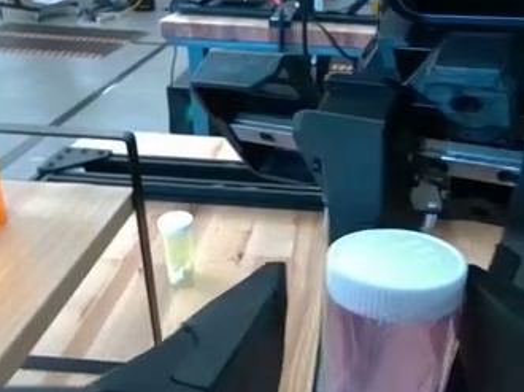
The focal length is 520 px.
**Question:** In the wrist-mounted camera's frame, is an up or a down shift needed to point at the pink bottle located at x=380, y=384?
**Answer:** down

